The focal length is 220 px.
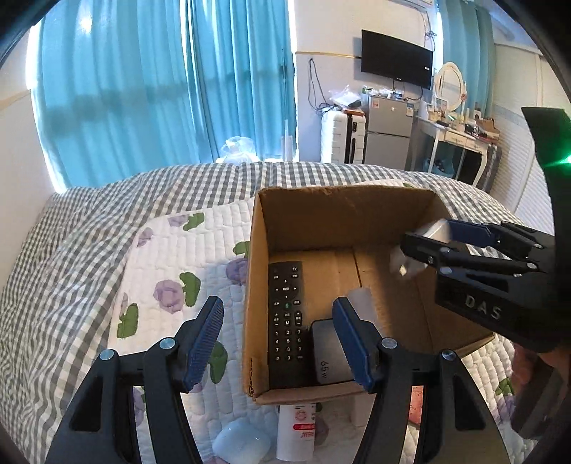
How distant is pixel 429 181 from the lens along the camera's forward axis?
0.42 metres

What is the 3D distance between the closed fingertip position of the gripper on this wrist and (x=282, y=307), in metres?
0.11

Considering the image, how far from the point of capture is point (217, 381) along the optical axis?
0.19 metres

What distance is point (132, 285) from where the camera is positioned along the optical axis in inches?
9.00

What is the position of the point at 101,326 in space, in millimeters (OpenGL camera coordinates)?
(-187, -87, -165)

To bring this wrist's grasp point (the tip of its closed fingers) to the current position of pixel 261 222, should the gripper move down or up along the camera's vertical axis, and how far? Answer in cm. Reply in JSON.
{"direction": "up", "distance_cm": 5.7}

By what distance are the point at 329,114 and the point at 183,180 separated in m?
1.44

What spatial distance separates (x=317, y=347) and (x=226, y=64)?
2171 mm

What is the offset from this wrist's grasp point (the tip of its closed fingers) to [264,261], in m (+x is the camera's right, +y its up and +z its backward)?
(-0.013, 0.017, -0.101)

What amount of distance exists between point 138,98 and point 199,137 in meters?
0.95

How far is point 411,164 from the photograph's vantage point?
5.785 feet

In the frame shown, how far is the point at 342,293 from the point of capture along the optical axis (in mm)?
256

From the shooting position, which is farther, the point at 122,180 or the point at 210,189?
the point at 122,180

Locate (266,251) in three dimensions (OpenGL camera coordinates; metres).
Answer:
(-0.012, -0.008, -0.252)

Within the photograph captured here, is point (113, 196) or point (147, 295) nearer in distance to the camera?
point (147, 295)

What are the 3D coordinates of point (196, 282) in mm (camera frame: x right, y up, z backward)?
(-103, -48, -265)

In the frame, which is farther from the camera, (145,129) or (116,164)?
(145,129)

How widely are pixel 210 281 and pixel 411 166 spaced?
2.22 m

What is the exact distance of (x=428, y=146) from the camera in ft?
4.93

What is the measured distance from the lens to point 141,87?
859 mm

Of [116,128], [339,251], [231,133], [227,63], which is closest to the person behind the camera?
[339,251]

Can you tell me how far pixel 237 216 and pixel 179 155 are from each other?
1502mm

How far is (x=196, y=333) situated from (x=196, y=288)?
0.20 metres

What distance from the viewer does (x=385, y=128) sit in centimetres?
137.8

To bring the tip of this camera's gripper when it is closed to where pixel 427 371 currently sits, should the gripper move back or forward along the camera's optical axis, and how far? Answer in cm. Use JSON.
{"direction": "back", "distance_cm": 7.5}

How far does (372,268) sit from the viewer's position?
27.5 cm

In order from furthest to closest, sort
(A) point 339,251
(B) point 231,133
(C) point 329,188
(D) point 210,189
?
(B) point 231,133, (D) point 210,189, (A) point 339,251, (C) point 329,188
